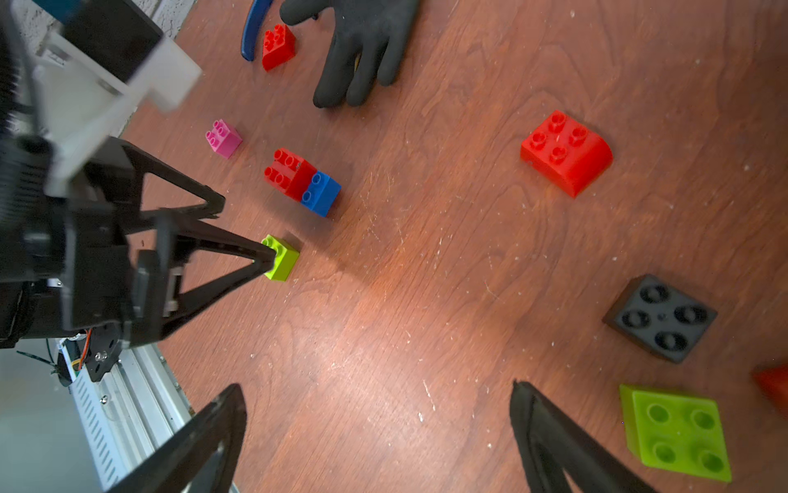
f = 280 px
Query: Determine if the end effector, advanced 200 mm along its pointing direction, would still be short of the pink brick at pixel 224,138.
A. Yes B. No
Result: A
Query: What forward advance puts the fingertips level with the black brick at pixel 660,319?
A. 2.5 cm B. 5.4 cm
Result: B
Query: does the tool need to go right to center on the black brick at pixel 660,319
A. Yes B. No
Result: A
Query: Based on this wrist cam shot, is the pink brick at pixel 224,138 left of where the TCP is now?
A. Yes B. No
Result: A
